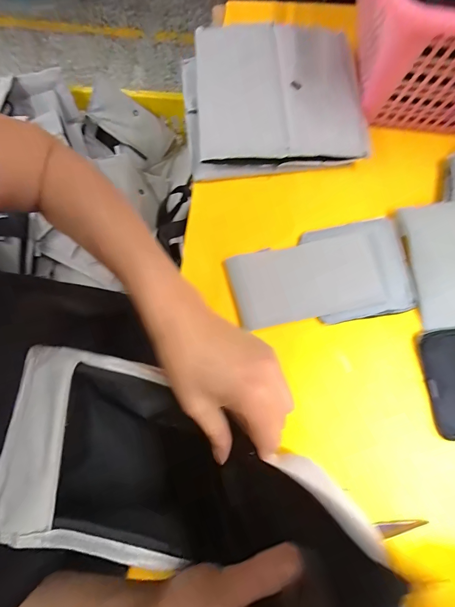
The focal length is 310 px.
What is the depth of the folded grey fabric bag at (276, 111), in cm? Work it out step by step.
Opposite edges: (185, 120), (365, 120)
Real size ≈ 25.9 cm
Size in pixels = 365 - 185 = 180 px
Depth = focal length × real size / size in pixels = 310 × 25.9 / 180 = 44.6 cm
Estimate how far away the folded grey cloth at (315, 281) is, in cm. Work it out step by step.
Opposite edges: (232, 295), (377, 265)
Real size ≈ 18.9 cm
Size in pixels = √((377 - 232)² + (295 - 265)²) = 148 px
Depth = focal length × real size / size in pixels = 310 × 18.9 / 148 = 39.6 cm
